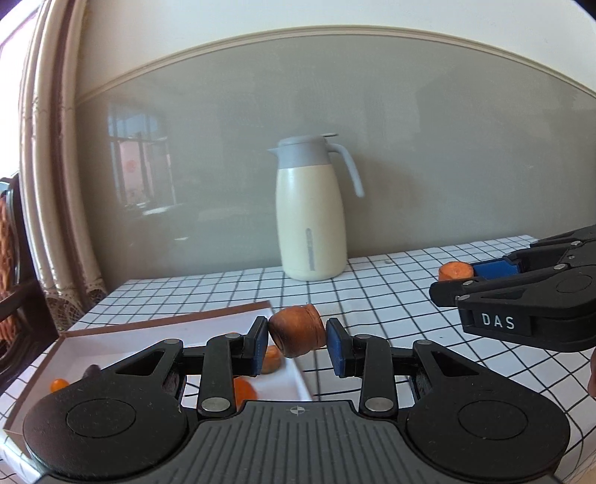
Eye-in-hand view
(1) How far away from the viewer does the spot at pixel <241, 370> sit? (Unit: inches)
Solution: 4.0
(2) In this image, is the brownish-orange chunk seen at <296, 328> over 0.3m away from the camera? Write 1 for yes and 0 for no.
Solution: 0
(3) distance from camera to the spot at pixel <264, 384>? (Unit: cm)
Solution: 27.9
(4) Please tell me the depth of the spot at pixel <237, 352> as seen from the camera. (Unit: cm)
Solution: 10.2
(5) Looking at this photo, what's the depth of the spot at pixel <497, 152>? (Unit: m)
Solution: 0.578
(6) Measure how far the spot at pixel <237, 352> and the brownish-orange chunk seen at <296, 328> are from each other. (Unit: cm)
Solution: 4.3
